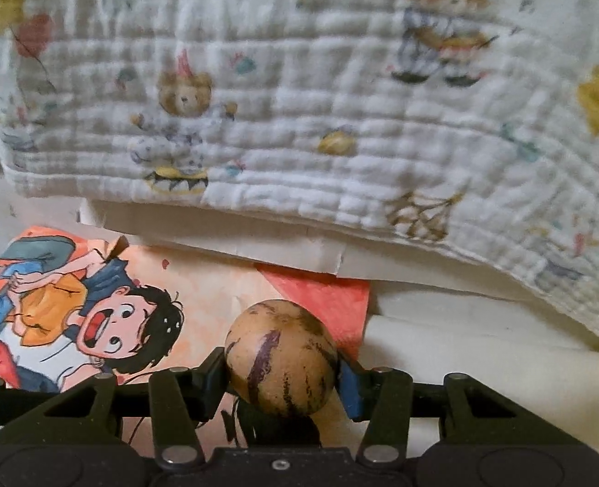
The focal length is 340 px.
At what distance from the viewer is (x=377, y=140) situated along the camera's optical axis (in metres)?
0.14

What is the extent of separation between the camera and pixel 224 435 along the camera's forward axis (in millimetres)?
146

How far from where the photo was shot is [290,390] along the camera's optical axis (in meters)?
0.11

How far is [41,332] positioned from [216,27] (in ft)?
0.76

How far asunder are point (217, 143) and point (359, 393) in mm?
130

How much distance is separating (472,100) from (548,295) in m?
0.10

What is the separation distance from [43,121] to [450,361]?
0.28m

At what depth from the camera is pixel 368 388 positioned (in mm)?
95

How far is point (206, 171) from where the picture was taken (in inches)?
6.66

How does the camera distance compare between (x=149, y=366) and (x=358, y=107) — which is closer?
(x=358, y=107)

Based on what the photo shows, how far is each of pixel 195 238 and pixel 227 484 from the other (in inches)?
7.08

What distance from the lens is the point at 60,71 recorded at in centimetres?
13.6

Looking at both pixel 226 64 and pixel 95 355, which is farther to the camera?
pixel 95 355

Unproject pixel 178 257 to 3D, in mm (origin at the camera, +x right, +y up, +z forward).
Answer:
(-92, -9, 249)

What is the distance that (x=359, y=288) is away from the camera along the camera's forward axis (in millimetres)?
213

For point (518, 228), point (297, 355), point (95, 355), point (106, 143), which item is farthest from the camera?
point (95, 355)

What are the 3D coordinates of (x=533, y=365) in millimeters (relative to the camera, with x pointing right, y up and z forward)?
(151, -73, 171)

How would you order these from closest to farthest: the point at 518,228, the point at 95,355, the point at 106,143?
the point at 518,228, the point at 106,143, the point at 95,355

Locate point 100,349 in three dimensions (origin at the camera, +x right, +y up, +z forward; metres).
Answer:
(-0.128, -0.067, 0.187)

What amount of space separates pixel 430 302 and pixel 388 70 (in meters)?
0.14

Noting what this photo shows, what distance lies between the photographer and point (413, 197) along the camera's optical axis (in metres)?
0.15

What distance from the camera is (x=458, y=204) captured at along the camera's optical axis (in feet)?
0.47
